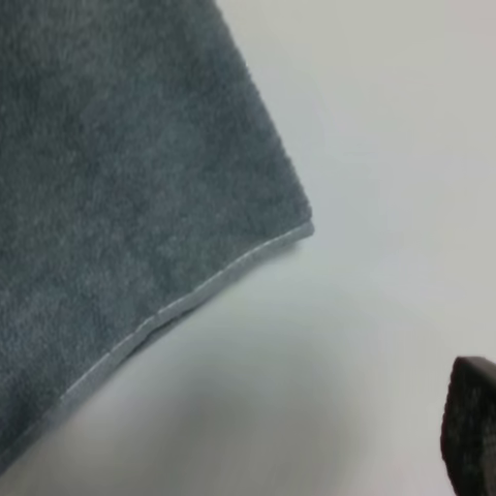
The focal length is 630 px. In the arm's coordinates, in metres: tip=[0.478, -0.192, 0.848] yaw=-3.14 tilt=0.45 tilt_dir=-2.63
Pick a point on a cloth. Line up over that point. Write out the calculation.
Cloth: pixel (70, 167)
Where the gripper would land: (60, 285)
Error right in the image ≈ 0.004 m
Error up in the image ≈ 0.039 m
Image right, in the arm's axes = (cos(yaw), sin(yaw)) = (cos(-3.14), sin(-3.14)) = (-1.000, -0.002)
Image up, in the arm's axes = (-sin(yaw), cos(yaw)) = (0.002, -1.000)
Move = error right · image right + error up · image up = 0.004 · (-1.000, -0.002) + 0.039 · (0.002, -1.000) = (-0.004, -0.039) m
Target = tip + move = (0.478, -0.192) + (-0.004, -0.039) = (0.474, -0.231) m
Length of the move = √((-0.004)² + (-0.039)²) = 0.039 m
Lined up before the move (within 0.02 m)? 0.039 ≥ 0.02, so no
